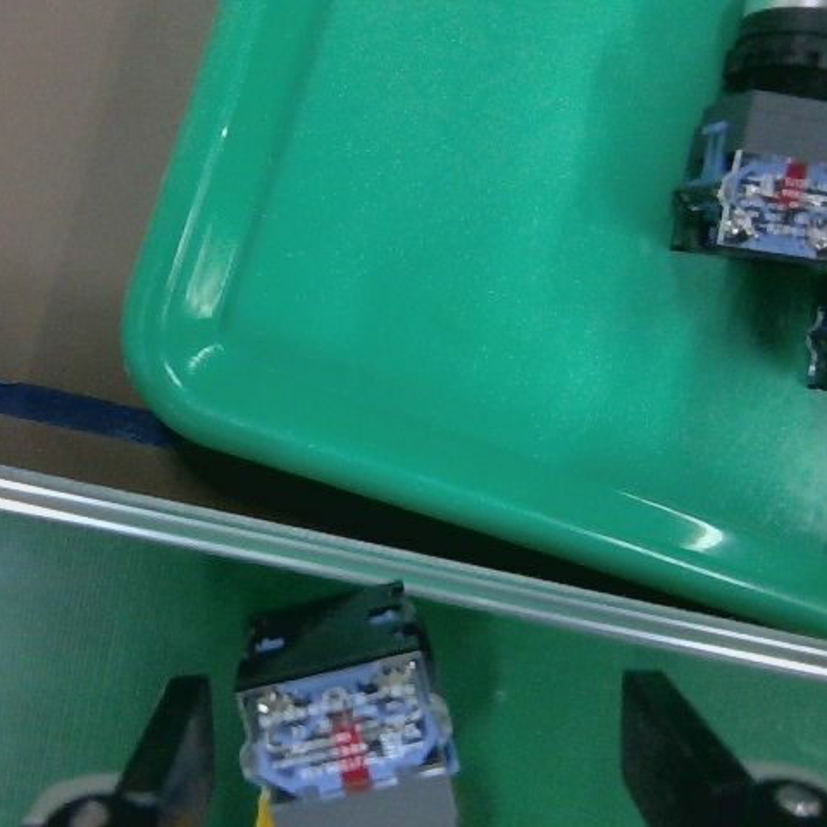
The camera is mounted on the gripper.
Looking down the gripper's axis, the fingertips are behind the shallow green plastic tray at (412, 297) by 7.2 cm.
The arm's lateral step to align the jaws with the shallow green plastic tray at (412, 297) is 0.4 cm to the right.
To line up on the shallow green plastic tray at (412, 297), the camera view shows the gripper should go up.
